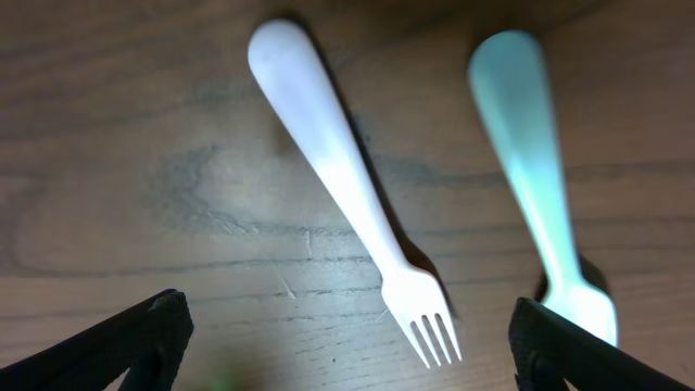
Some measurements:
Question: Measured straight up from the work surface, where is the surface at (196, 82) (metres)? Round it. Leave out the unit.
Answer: 0.00

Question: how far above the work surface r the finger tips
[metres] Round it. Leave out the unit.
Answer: 0.06

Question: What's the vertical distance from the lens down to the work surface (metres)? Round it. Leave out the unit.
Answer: 0.13

